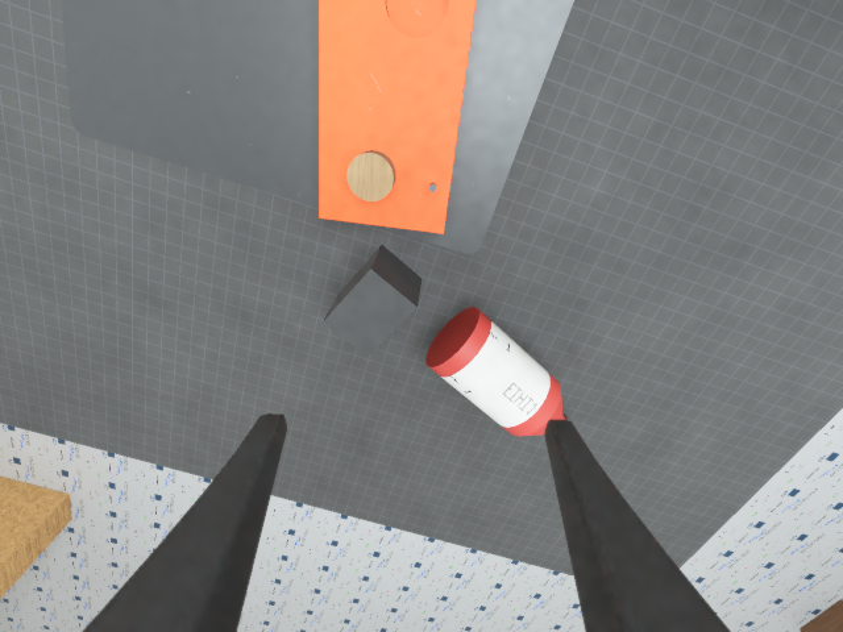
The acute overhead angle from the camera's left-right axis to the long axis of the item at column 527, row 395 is 43 degrees.
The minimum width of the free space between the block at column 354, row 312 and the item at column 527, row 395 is 1.9 in.
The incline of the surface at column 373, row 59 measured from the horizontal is 0 degrees.
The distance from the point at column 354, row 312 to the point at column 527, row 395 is 6.6 in.
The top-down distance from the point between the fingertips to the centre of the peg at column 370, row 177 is 2.2 in.
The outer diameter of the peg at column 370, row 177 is 1.4 in.
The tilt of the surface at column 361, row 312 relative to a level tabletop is 0 degrees.
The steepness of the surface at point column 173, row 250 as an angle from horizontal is 0 degrees.
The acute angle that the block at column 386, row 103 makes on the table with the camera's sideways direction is 84 degrees.
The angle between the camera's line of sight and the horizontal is 63 degrees.
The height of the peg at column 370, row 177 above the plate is 0.6 in.
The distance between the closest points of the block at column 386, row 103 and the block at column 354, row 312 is 1.1 in.
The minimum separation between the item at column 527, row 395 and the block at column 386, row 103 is 3.1 in.
